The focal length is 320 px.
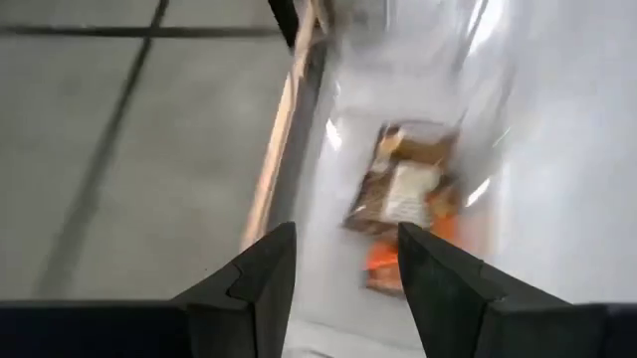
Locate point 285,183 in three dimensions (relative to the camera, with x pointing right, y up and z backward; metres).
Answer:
(-0.038, -0.002, -0.345)

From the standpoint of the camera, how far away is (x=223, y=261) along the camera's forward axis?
1292 mm

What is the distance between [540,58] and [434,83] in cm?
10.4

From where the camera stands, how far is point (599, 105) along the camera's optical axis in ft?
0.957

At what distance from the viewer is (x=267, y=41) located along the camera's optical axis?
1.563m

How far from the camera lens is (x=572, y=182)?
11.02 inches

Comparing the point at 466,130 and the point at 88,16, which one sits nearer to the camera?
the point at 466,130

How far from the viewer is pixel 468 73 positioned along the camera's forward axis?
0.333m

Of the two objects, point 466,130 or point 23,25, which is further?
point 23,25

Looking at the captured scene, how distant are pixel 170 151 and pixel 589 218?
1580mm

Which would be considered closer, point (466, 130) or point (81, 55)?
point (466, 130)

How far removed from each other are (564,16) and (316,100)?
26.9 centimetres

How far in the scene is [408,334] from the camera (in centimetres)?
27.9

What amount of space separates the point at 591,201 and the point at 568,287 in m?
0.077

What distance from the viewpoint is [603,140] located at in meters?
0.283

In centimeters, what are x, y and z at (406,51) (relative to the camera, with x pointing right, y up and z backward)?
(9.6, 14.6, -35.9)

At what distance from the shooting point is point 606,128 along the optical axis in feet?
0.935
